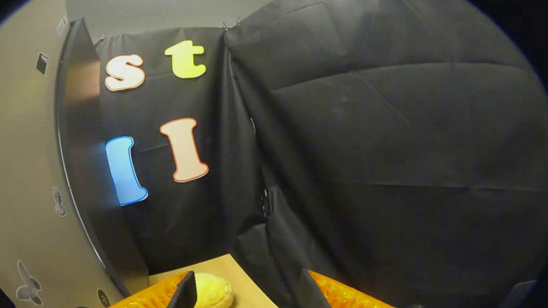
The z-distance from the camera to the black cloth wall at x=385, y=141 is 8.4 inches.
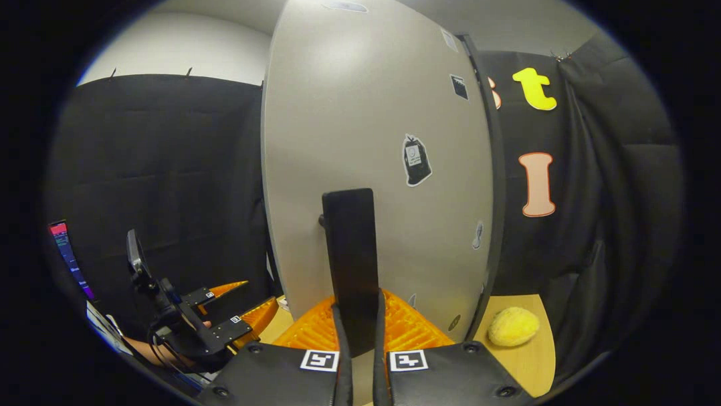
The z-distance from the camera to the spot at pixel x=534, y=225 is 10.9 inches.
